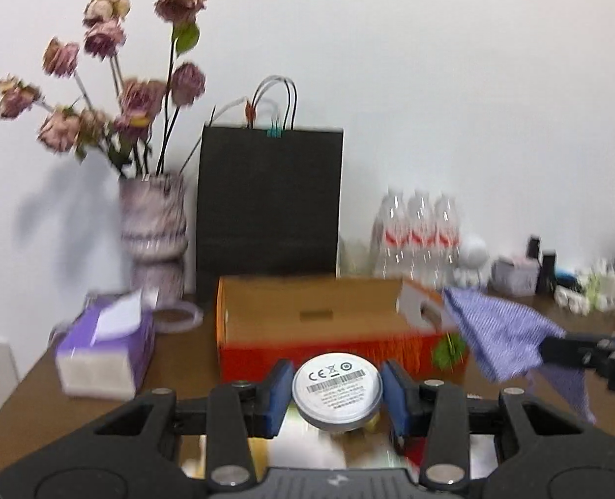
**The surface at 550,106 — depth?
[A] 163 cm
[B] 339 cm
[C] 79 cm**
[C]

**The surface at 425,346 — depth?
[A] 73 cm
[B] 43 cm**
[B]

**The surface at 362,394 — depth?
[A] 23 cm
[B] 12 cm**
[B]

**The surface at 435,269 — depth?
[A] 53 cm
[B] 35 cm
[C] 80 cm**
[C]

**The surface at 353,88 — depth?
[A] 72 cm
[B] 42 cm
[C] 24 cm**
[A]

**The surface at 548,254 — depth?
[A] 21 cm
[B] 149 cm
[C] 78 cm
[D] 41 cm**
[C]

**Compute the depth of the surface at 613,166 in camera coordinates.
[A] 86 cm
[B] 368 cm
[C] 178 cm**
[A]

